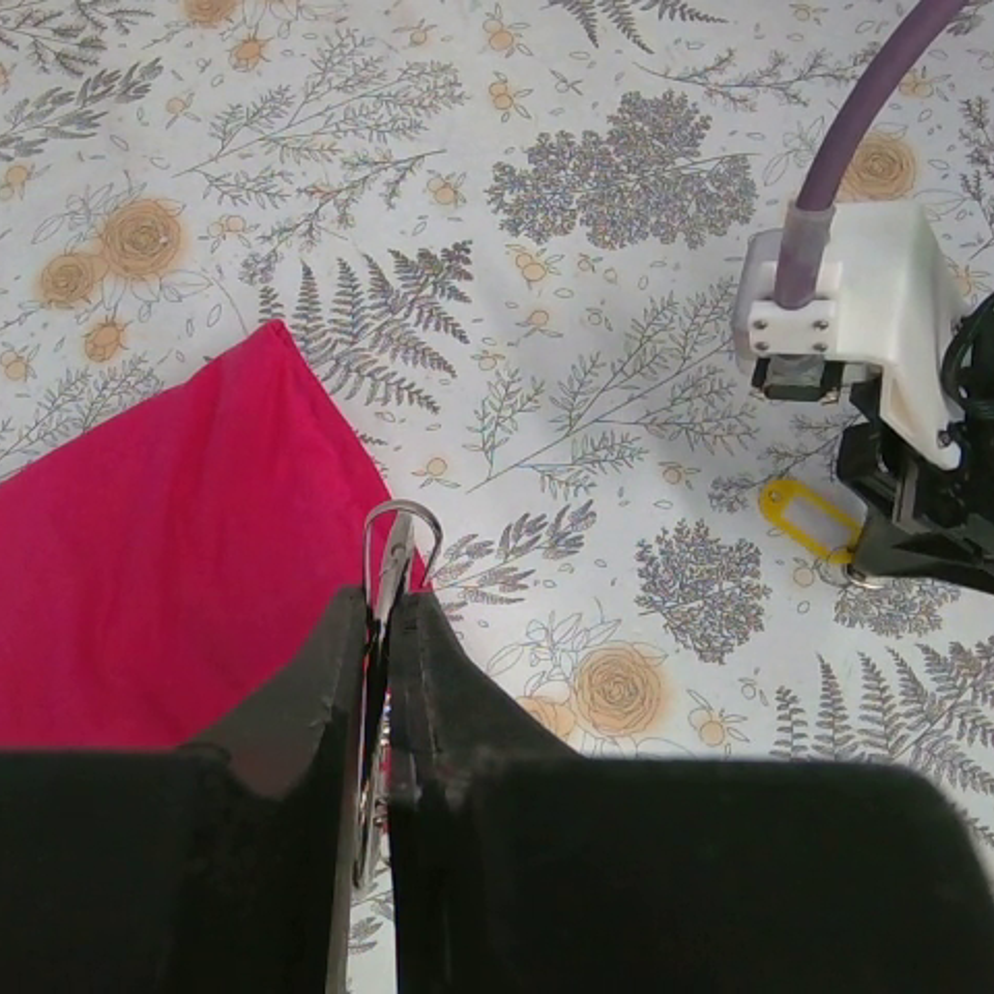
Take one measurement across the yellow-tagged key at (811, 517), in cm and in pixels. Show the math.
Real size: about 2.3 cm
Edges: (795, 541), (823, 500)
Apparent size = sqrt((823 - 795)^2 + (541 - 500)^2) = 50 px
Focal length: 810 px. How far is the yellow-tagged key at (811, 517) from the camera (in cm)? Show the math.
Depth = focal length * real size / apparent size = 810 * 2.3 / 50 = 37.3 cm
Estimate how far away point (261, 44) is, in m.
0.42
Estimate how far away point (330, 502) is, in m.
0.35
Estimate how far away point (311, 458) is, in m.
0.35
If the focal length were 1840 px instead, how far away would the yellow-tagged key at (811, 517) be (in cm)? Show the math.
Depth = focal length * real size / apparent size = 1840 * 2.3 / 50 = 84.6 cm
